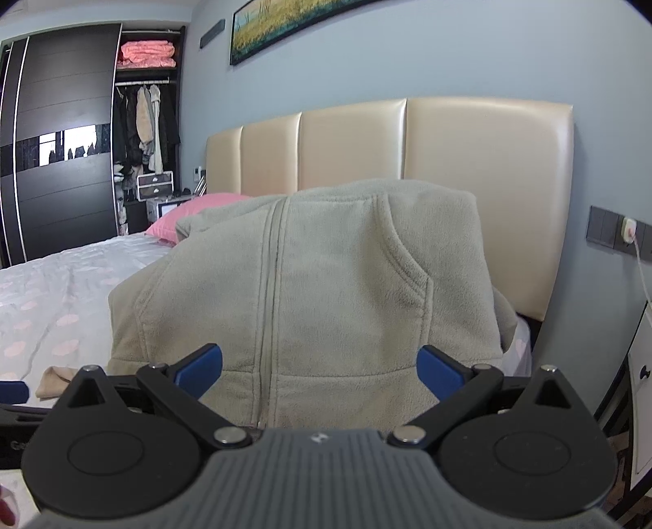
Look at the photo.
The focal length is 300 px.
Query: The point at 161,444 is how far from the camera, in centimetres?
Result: 4.8 centimetres
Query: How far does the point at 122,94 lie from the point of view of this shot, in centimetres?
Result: 187.4 centimetres
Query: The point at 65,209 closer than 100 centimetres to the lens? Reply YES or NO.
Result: NO
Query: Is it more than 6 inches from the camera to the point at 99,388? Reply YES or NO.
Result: NO
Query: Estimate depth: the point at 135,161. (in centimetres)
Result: 214.2 centimetres
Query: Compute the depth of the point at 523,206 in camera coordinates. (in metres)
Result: 0.604 metres
